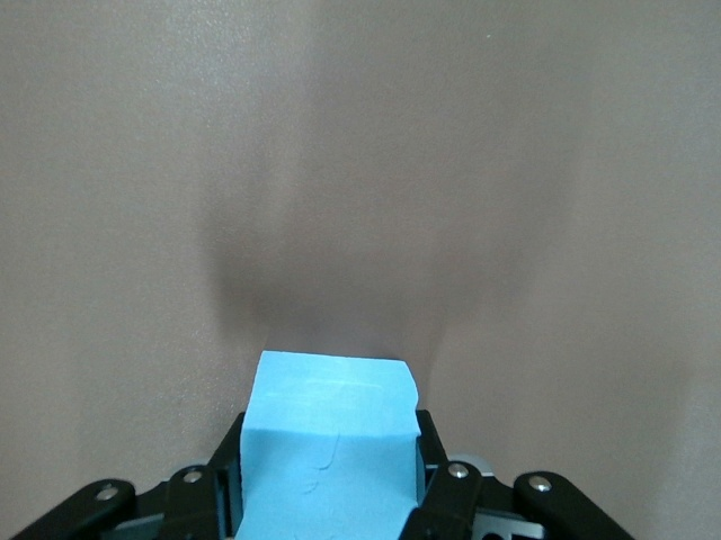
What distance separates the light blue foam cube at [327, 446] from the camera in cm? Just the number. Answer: 12.4
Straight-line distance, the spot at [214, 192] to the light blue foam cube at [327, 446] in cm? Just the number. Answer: 10.1
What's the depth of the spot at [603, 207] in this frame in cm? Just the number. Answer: 18.6
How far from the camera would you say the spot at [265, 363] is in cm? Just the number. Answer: 16.3
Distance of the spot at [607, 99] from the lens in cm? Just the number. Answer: 17.6
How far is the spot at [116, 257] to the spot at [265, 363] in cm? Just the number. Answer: 7.0
